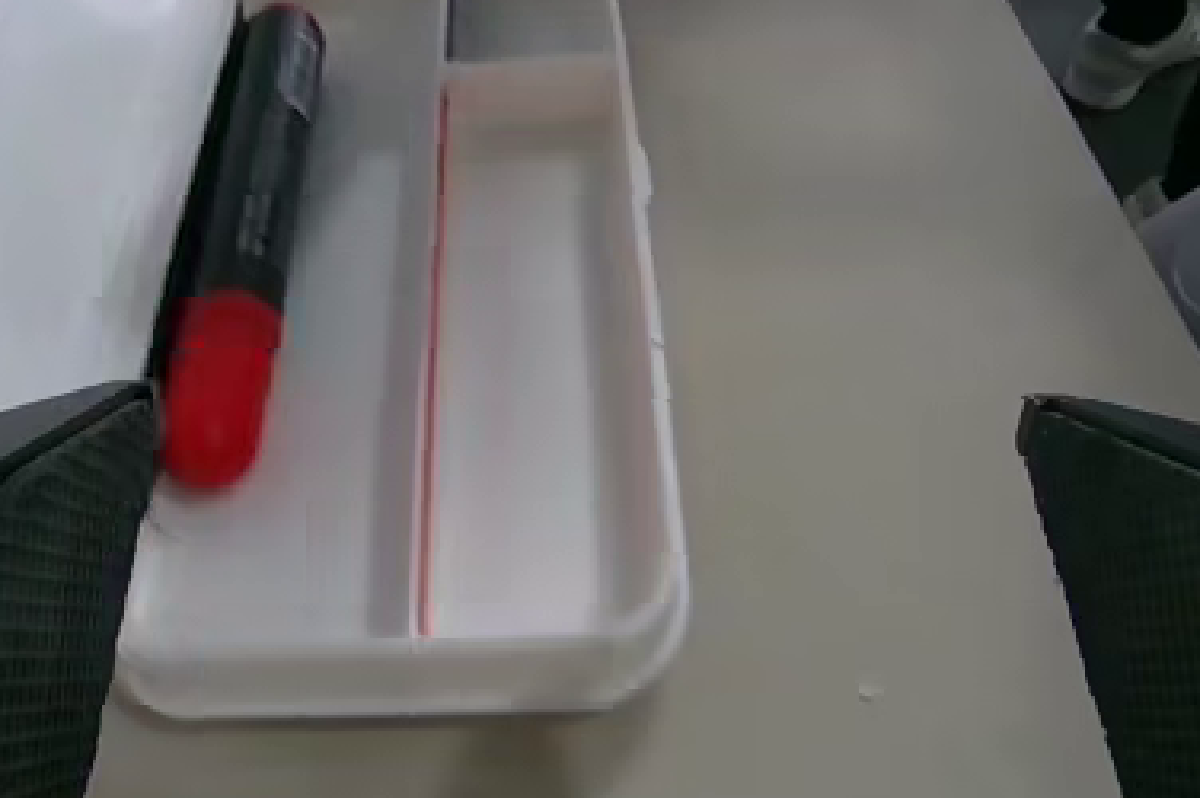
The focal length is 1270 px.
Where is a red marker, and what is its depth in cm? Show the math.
Position in the image: (240, 250)
Edges: (200, 240), (288, 257)
Size in the image = √((288 - 200)² + (257 - 240)²) = 90 px
Physical size ≈ 1.5 cm
Distance = focal length · physical size / size in the image = 1270 · 1.5 / 90 = 21.2 cm
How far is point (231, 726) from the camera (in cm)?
16.5
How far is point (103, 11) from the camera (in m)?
0.238
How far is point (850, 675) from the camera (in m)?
0.162
